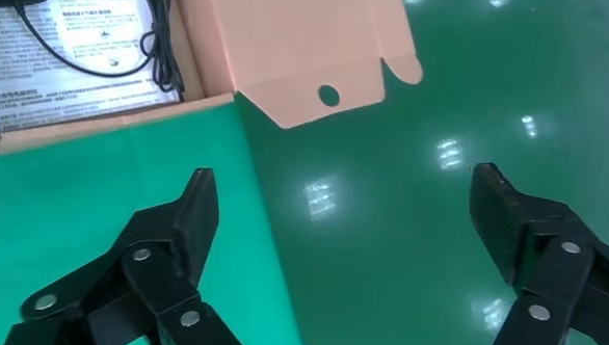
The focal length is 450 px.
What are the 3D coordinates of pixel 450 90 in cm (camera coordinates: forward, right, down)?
(65.3, 21.3, -11.9)

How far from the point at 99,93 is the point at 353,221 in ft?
0.991

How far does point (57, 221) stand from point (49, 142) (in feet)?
0.198

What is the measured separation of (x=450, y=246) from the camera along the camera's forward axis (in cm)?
63.5

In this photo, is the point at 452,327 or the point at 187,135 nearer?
the point at 187,135

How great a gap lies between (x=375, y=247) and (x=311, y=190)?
4.63 inches

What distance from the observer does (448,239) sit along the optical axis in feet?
2.081

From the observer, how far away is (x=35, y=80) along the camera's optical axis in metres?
0.343

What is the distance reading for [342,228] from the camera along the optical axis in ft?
1.705

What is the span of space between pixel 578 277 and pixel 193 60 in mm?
378

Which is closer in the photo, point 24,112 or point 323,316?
point 24,112

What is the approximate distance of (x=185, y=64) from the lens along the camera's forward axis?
1.347ft

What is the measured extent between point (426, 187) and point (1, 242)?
479 millimetres

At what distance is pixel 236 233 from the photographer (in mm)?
439

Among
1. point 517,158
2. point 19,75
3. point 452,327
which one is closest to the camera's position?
point 19,75

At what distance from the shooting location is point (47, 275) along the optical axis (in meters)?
0.343

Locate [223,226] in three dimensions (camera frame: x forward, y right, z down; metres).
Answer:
(0.432, -0.076, 0.050)

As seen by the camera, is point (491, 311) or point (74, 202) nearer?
point (74, 202)

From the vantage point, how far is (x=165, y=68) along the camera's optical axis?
15.64 inches

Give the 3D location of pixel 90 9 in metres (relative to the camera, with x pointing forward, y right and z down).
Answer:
(0.371, -0.175, -0.133)

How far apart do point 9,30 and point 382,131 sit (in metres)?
0.398

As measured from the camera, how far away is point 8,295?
1.074 feet

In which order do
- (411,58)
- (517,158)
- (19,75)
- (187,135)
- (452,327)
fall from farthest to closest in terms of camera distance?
1. (517,158)
2. (452,327)
3. (411,58)
4. (187,135)
5. (19,75)
